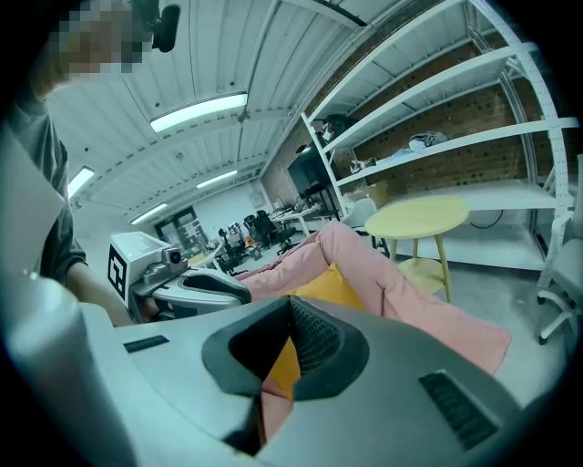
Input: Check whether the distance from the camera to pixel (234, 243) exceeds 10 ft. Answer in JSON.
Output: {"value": true}
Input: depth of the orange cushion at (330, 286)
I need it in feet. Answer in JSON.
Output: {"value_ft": 1.3}
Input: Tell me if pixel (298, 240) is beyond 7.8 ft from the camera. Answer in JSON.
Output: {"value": true}
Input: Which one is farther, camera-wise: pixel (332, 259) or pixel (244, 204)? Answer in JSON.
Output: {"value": "pixel (244, 204)"}
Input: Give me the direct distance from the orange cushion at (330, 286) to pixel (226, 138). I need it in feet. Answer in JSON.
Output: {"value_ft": 11.5}
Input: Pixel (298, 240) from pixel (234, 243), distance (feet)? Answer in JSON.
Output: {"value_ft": 6.7}
